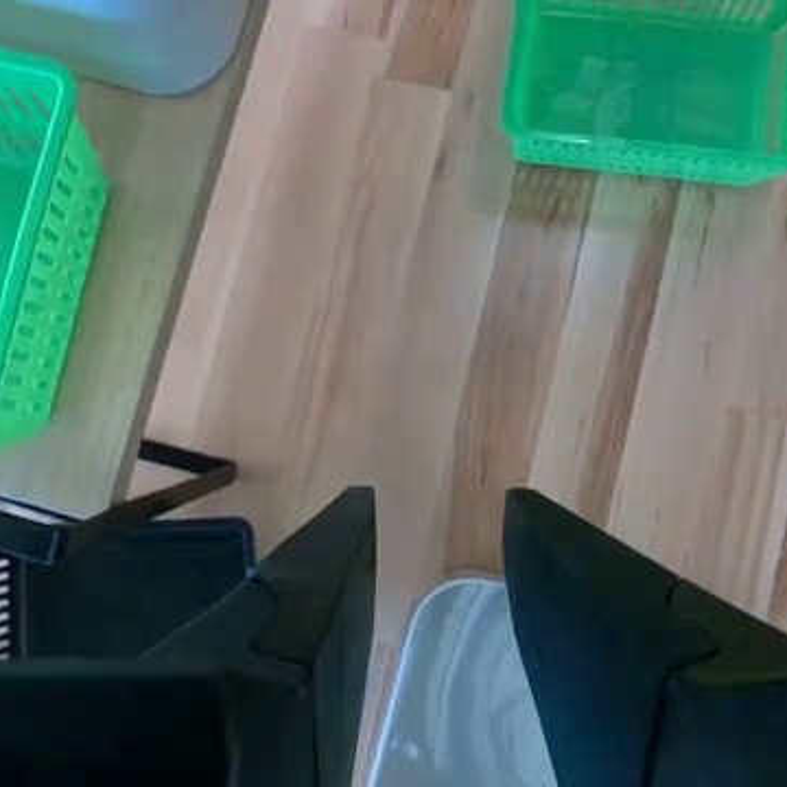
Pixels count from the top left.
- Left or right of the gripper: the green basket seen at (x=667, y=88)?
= right
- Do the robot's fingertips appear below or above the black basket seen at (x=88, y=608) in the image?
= Above.
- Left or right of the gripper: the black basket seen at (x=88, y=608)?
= left
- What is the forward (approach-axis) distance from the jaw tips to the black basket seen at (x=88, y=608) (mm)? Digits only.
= 216
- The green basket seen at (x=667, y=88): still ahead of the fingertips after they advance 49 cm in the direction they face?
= No.
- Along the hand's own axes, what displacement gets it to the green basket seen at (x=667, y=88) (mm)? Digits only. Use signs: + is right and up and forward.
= 141, 84, 323
